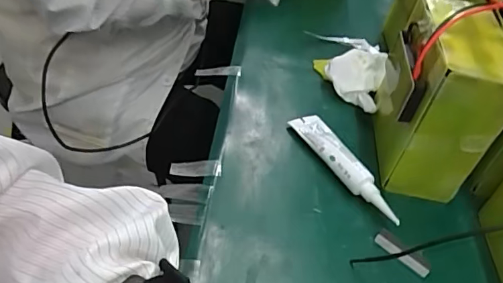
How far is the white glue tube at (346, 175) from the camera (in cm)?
46.4
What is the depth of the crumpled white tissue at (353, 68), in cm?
56.0
